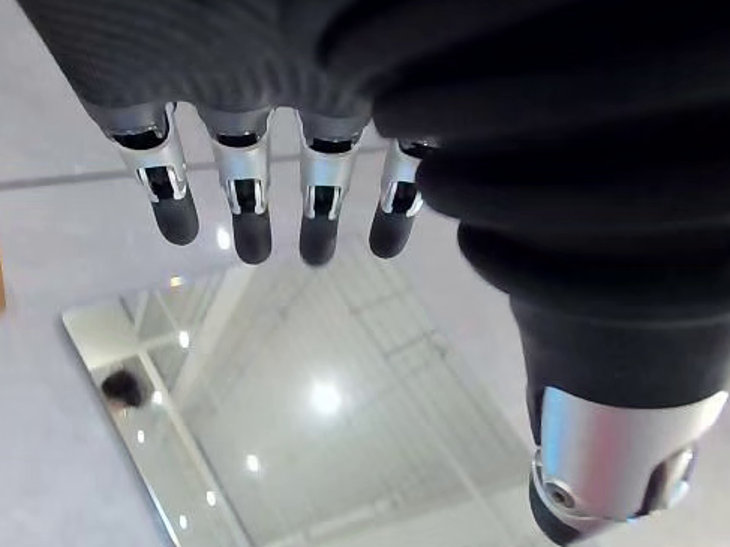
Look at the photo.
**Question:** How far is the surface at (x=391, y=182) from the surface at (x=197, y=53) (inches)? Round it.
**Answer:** Roughly 5 in.

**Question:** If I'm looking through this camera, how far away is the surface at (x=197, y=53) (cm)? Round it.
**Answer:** The surface at (x=197, y=53) sits about 7 cm away.

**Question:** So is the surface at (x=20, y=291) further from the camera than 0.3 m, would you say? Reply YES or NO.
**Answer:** YES.

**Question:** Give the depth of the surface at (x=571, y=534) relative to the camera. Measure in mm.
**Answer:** I'd estimate 172 mm.

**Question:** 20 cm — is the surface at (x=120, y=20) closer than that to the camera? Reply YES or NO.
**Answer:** YES.

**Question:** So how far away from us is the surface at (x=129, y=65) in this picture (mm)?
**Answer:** 78 mm from the camera.

